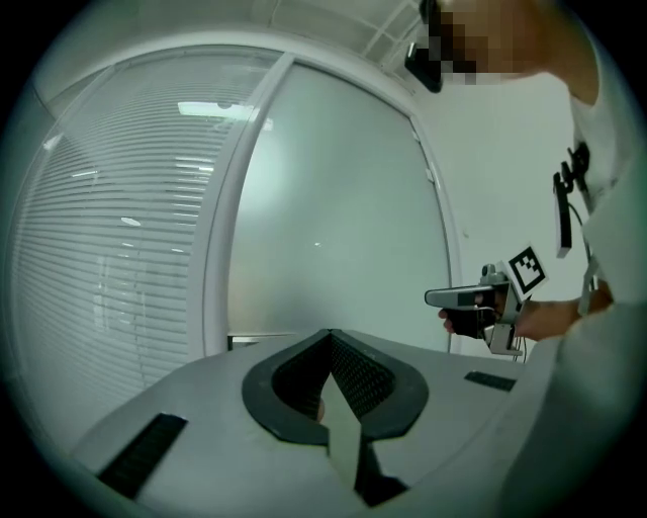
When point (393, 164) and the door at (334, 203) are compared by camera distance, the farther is point (393, 164).
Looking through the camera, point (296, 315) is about 33.9 centimetres away.
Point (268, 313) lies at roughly 31.7 centimetres from the camera.
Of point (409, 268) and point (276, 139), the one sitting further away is point (409, 268).
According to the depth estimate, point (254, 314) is 30.5 centimetres from the camera.
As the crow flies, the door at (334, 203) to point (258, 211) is 20.6 centimetres.
